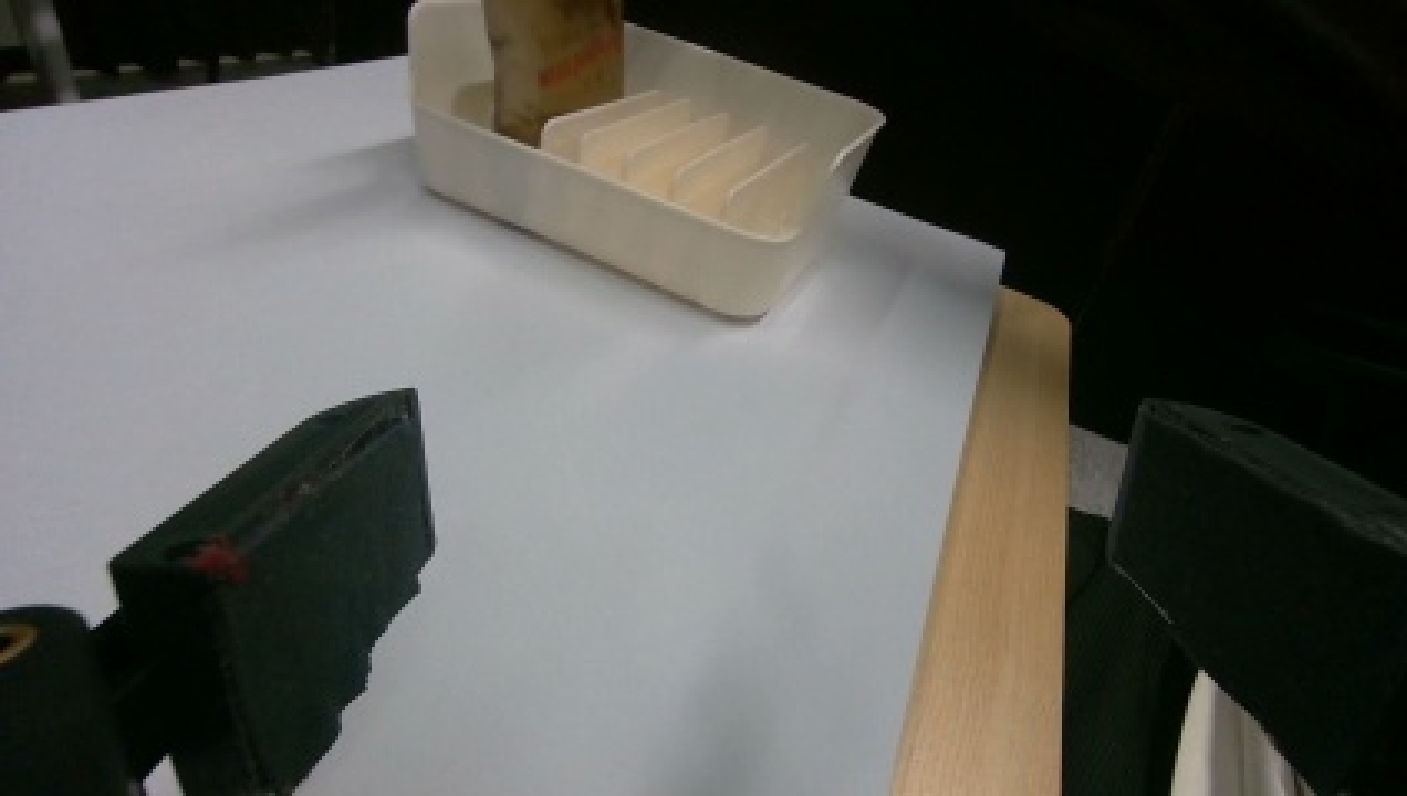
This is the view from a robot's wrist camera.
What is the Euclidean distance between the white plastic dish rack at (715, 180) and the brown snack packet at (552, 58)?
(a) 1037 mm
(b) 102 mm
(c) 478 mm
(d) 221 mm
b
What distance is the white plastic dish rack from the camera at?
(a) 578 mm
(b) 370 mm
b
